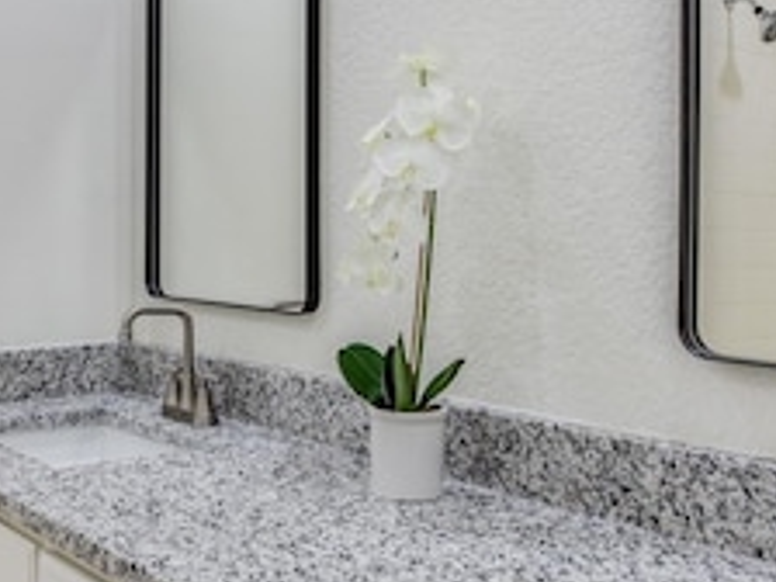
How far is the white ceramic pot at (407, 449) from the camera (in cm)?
147.3
